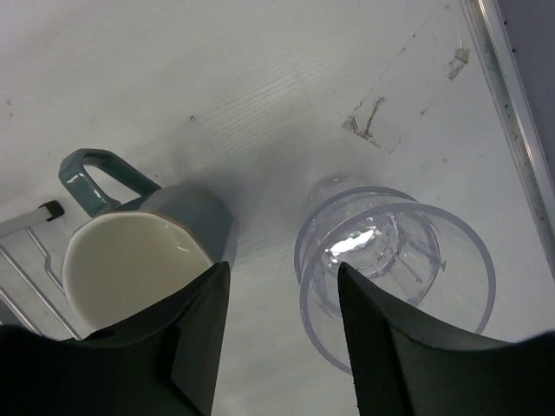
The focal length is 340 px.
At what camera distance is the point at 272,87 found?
25.2cm

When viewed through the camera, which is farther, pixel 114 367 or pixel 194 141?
pixel 194 141

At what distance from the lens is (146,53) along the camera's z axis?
24.7 centimetres

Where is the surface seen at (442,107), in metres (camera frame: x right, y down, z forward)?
(0.119, -0.079, 0.254)

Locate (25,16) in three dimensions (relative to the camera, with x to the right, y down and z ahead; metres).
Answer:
(-0.186, -0.142, 0.243)

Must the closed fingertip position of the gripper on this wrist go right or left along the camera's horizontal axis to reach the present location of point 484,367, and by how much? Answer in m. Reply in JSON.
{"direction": "right", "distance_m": 0.027}

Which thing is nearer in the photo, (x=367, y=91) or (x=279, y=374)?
(x=367, y=91)

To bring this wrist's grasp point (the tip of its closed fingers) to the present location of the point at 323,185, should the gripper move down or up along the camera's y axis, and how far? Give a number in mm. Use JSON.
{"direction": "up", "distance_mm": 40}

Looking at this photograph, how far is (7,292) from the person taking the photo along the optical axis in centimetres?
30.2

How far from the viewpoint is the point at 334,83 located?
0.822ft

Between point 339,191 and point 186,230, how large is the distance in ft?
0.468

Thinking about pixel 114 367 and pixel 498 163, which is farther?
pixel 498 163

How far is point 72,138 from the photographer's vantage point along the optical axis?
0.264 metres

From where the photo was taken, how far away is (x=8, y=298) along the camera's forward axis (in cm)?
30.4

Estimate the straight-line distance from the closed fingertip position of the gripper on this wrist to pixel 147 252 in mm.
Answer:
109

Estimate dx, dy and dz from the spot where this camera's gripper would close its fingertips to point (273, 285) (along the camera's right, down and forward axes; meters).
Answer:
(-0.008, 0.045, 0.148)

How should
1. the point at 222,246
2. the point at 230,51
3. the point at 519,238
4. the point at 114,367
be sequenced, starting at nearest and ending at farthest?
the point at 114,367 < the point at 222,246 < the point at 230,51 < the point at 519,238

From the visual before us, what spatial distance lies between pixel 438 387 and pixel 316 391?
0.312m

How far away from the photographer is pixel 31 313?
30.8 centimetres

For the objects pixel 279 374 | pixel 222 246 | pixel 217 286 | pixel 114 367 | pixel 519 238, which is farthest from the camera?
pixel 279 374

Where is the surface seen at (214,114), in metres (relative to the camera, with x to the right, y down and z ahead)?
(-0.053, -0.075, 0.258)

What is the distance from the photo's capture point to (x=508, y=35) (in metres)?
0.245

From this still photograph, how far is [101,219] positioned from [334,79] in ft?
0.599

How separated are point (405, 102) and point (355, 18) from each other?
0.070 metres

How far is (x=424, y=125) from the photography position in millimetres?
258

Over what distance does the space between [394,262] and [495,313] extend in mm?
112

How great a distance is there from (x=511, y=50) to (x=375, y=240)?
0.173 metres
